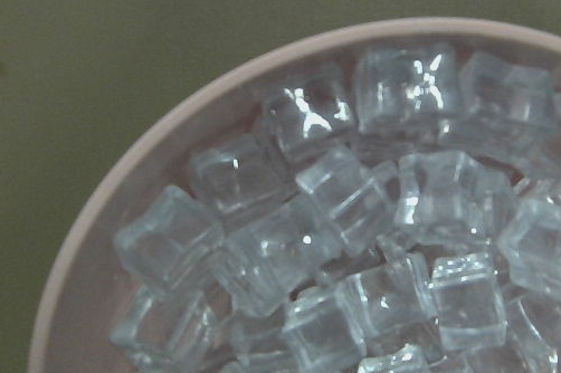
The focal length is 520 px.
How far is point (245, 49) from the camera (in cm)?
21.1
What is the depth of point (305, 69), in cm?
12.6
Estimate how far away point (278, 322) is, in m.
0.17
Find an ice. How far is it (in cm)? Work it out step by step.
Pixel: (464, 289)
Edge pixels: (458, 257), (476, 347)
Size in the image = √((476 - 458)² + (347 - 257)²) = 92 px
Actual size ≈ 3.1 cm
Distance from the camera = focal length × actual size / size in the image = 520 × 3.1 / 92 = 17.5 cm
